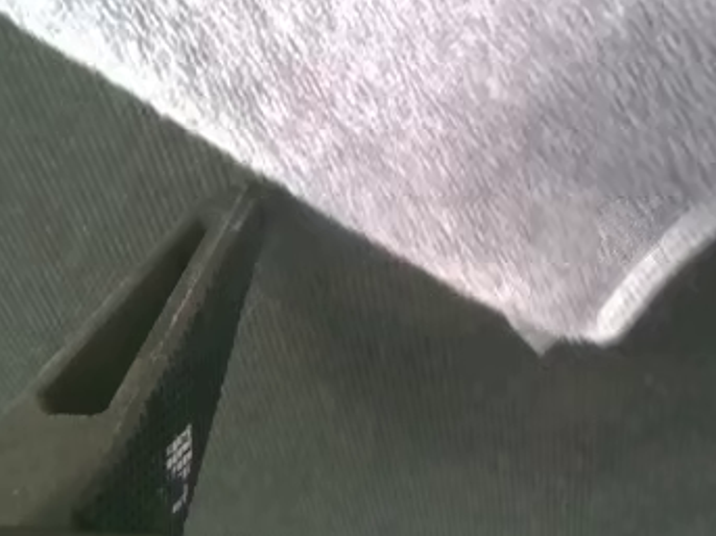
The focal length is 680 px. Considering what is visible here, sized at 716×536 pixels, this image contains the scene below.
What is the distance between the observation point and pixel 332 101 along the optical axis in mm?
114

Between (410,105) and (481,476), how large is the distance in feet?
0.353

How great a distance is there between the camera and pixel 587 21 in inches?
3.95

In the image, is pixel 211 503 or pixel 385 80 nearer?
pixel 385 80

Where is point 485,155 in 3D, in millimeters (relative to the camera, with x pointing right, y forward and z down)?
(22, 116, -20)

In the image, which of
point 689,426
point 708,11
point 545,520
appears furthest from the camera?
point 545,520

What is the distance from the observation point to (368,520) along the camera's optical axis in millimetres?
195

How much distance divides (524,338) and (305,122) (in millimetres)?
69

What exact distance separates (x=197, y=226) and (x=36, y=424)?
4.1cm

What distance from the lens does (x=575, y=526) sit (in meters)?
0.187

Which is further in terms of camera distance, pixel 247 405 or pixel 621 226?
pixel 247 405

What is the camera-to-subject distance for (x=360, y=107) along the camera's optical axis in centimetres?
11.4

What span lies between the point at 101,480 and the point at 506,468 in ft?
0.404

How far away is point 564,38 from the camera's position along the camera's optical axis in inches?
4.03

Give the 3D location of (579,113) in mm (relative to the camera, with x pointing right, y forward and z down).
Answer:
(37, 109, -26)

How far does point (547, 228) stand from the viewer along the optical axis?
122 mm

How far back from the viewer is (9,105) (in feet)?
0.425

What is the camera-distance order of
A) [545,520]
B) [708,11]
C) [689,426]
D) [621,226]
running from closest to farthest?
[708,11], [621,226], [689,426], [545,520]

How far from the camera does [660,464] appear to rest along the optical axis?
0.167m

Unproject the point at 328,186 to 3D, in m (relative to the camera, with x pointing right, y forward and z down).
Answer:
(-0.005, 0.123, -0.015)

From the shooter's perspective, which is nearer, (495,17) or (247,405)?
(495,17)

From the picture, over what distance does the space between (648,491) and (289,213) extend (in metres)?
0.121

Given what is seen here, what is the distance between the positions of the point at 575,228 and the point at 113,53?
0.083 m
